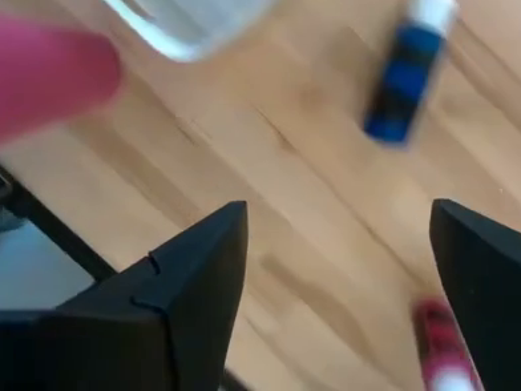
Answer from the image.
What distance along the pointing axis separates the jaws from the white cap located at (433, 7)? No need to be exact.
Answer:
about 0.18 metres
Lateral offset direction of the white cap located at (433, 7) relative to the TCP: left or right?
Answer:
right
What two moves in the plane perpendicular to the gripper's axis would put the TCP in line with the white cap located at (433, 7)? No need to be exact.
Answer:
right: 0.06 metres, up: 0.04 metres
